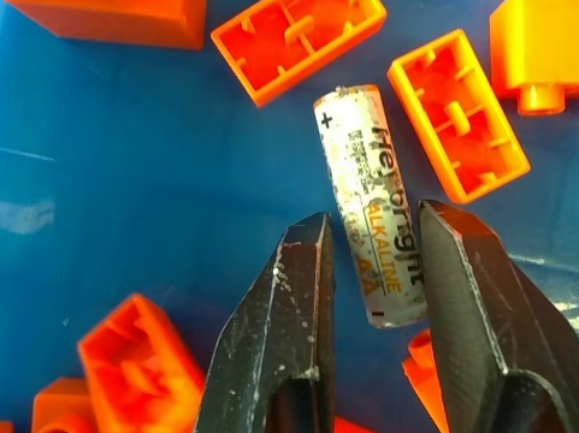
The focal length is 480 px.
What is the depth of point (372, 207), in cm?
9.8
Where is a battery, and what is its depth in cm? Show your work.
Position in the image: (370, 201)
Edge pixels: (342, 88), (404, 325)
Apparent span = √((404 - 342)² + (325 - 88)²) = 245 px
True span ≈ 5.0 cm
Distance from the camera = focal length × true span / apparent span = 480 × 5.0 / 245 = 9.8 cm
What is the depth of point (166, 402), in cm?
9.3
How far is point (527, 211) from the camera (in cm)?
10.8
